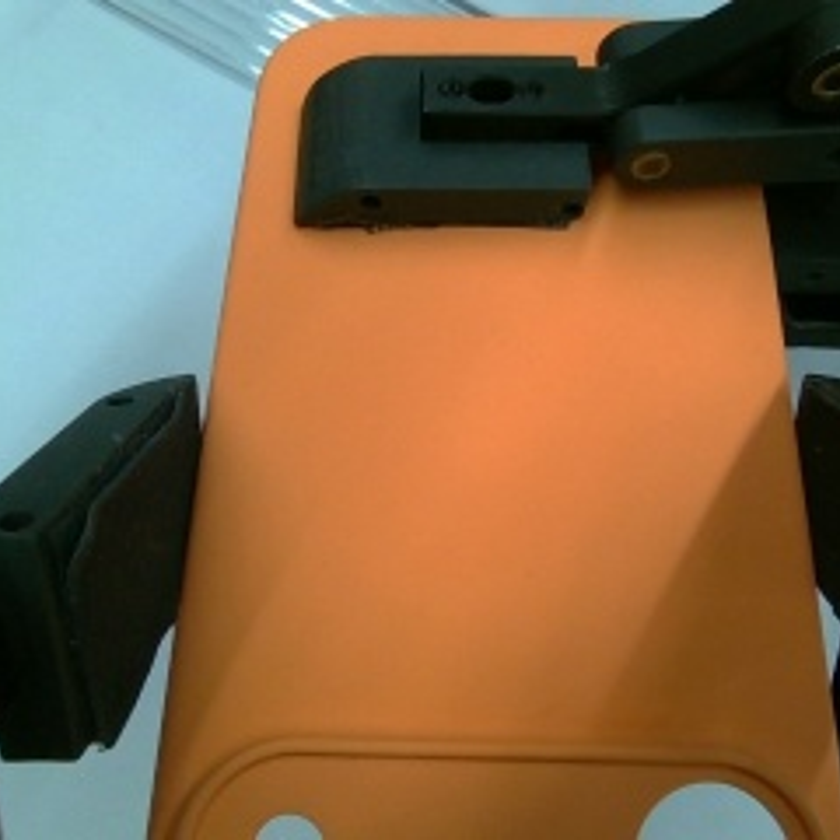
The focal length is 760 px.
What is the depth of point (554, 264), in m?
0.10
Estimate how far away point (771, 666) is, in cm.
8.1
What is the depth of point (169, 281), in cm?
24.4
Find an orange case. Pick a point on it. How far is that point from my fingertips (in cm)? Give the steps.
Where the fingertips would meet: pixel (515, 433), depth ≈ 11.2 cm
Orange case: pixel (495, 638), depth ≈ 8.1 cm
Ahead = object depth - fingertip depth = 8.1 - 11.2 = -3.1 cm
Right of the fingertips ≈ -0.5 cm
Down from the fingertips ≈ 2.1 cm
Distance = sqrt(ahead^2 + right^2 + down^2) = sqrt((-3.1)^2 + (-0.5)^2 + 2.1^2) = 3.8 cm
